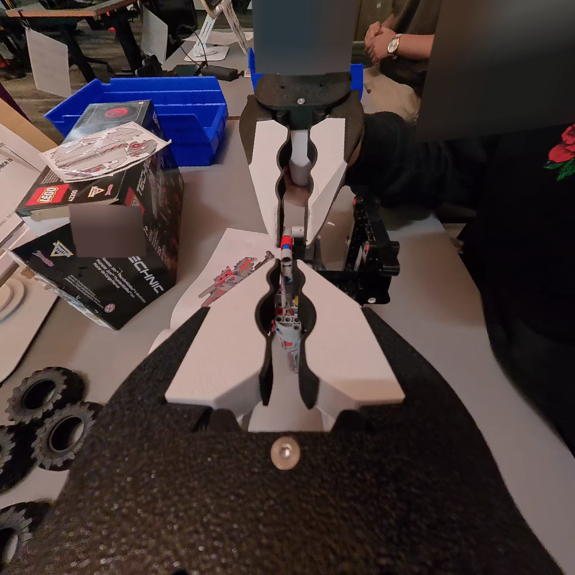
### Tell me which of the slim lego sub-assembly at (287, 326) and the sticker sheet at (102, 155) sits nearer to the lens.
slim lego sub-assembly

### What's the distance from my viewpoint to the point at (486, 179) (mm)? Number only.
316

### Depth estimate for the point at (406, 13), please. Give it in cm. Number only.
92.1

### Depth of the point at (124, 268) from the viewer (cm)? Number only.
27.0

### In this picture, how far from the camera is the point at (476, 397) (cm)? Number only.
25.3

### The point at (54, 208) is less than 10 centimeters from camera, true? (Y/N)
N.

